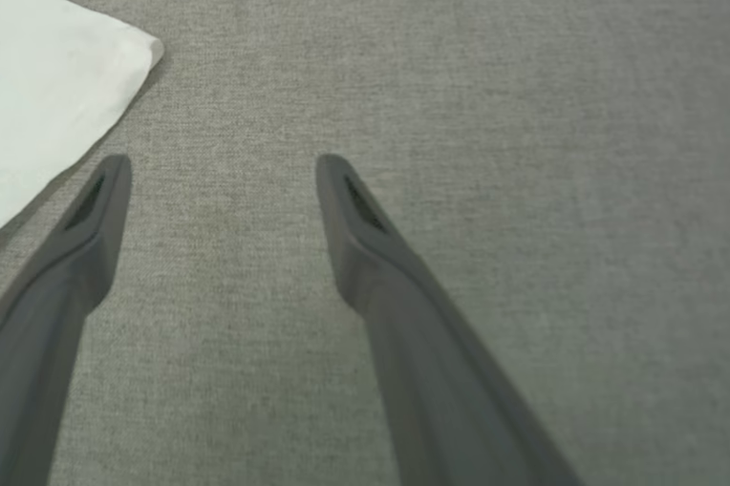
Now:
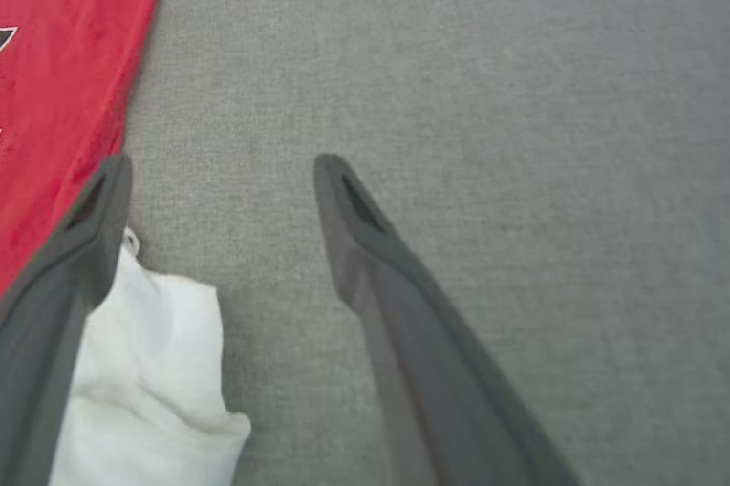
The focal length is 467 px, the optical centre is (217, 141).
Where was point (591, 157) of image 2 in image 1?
[582, 25]
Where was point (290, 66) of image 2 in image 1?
out of view
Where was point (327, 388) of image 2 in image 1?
[307, 240]
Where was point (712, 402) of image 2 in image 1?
[667, 254]
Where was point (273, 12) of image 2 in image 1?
out of view
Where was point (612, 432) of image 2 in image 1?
[573, 278]
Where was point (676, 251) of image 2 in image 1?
[651, 118]
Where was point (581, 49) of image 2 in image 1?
out of view
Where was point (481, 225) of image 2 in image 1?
[467, 90]
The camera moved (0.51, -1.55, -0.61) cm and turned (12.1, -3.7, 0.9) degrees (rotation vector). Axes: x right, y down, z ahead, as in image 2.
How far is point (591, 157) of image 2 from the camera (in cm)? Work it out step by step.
In image 1: (582, 25)
Lens distortion: too large to triangulate
Depth ≈ 16.8 cm
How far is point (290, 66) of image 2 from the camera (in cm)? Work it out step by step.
In image 1: out of view, so can't triangulate
Depth ≈ 21.9 cm
